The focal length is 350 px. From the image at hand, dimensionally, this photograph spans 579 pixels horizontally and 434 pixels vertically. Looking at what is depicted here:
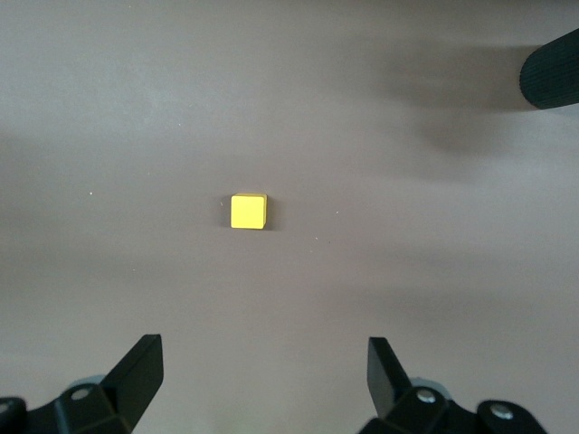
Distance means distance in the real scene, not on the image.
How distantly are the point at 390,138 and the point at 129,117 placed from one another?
16.53 inches

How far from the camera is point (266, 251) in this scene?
596 millimetres

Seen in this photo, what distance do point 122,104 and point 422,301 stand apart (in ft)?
1.964

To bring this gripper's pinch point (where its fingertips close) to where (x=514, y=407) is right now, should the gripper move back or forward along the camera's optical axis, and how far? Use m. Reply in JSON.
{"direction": "back", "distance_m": 0.066}

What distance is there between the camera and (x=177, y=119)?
0.560 metres

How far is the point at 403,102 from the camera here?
1.795 feet

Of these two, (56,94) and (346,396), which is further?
(346,396)

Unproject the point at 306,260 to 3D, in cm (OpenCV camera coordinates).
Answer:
(2.5, 7.2, 59.8)

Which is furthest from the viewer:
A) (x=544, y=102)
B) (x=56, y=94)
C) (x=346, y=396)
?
(x=346, y=396)

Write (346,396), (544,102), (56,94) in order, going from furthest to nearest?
(346,396), (56,94), (544,102)

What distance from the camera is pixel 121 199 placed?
585mm

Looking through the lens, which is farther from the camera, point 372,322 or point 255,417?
point 255,417

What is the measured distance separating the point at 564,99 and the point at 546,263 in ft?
0.890

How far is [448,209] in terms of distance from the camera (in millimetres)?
576

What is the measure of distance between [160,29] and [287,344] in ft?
1.843

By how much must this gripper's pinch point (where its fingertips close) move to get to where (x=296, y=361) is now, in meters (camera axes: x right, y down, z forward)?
(0.019, 0.199, 0.468)

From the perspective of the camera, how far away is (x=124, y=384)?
11.5 centimetres

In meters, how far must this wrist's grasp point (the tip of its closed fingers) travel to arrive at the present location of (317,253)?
0.434

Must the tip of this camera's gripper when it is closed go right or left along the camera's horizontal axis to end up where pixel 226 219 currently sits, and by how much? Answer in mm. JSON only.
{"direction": "left", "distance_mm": 98}

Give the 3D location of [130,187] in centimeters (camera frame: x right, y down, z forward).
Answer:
(-26.9, -5.1, 58.1)

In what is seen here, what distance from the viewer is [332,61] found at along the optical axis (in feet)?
1.767

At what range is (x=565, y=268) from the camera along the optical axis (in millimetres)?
589

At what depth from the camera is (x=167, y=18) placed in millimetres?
533

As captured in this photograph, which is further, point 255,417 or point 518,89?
point 255,417

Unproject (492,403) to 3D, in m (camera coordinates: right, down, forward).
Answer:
(0.058, 0.053, 0.100)

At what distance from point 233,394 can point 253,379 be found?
5.0 cm

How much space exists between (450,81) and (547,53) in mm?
122
